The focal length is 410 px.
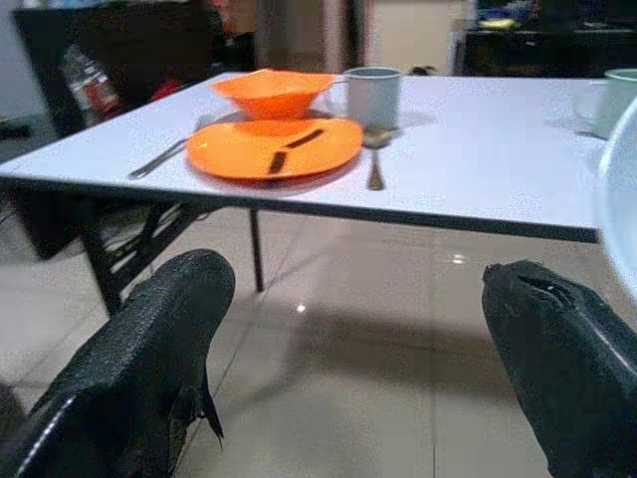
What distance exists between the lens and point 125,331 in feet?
0.214

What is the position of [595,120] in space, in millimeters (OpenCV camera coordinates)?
(379, -164, 555)

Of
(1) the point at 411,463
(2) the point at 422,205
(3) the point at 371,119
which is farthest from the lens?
(1) the point at 411,463

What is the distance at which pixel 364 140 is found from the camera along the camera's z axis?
56.9 cm

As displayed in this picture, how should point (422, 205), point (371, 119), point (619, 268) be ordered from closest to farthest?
1. point (619, 268)
2. point (422, 205)
3. point (371, 119)

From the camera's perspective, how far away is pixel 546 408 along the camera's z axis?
74mm

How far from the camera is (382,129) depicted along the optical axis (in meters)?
0.608

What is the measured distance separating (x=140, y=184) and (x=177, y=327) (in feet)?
1.455

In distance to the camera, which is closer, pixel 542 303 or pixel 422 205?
pixel 542 303

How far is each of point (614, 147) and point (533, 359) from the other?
0.138m

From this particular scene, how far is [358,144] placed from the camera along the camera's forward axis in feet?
1.739

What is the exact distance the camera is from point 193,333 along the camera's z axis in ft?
0.254

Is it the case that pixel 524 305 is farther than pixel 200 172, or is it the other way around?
pixel 200 172

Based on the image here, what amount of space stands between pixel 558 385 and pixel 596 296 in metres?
0.018

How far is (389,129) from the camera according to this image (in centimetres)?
61.6

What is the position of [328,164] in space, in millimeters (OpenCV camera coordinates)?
(10, -90, 486)

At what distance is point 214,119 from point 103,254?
279 mm

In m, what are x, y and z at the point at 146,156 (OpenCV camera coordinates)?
(-0.237, -0.113, 0.552)

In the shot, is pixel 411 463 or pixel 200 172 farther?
pixel 411 463

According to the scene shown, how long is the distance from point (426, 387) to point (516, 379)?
1074 mm

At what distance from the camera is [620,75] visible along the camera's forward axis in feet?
1.756

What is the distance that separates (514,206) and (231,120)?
44.5 cm

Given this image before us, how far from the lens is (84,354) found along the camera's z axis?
6.2 centimetres
